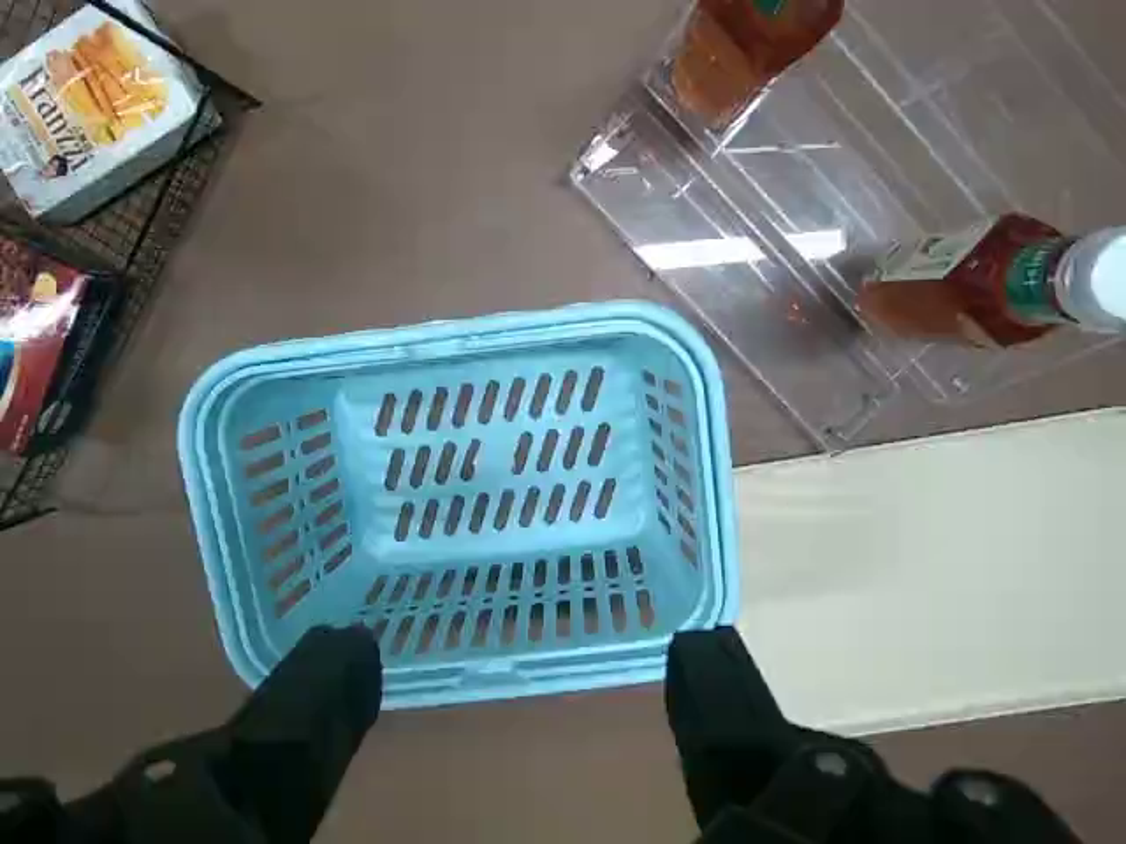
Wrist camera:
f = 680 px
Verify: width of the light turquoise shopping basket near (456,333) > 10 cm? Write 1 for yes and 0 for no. 1
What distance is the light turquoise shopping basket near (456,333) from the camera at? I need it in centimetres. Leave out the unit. 38.7
